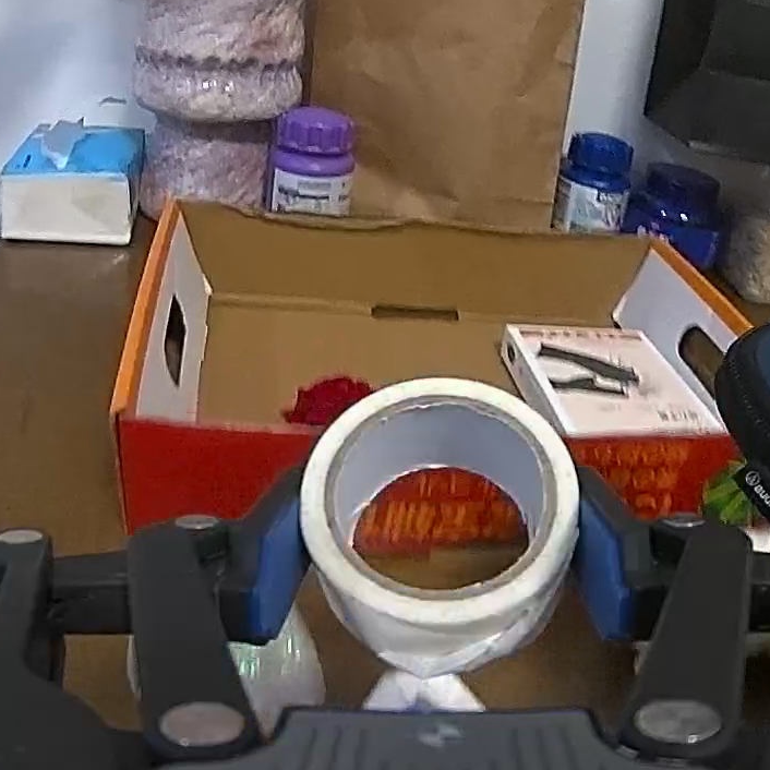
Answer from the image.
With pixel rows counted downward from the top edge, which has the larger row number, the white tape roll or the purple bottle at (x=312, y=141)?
the white tape roll
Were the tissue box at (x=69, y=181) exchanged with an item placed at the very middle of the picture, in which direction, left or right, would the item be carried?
left
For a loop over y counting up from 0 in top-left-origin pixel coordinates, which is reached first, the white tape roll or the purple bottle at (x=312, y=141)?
the purple bottle
